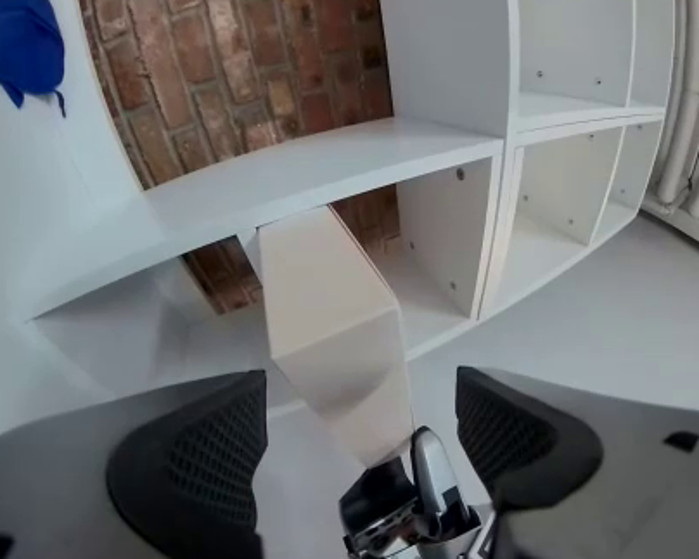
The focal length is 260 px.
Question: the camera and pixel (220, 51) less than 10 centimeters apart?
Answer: No.

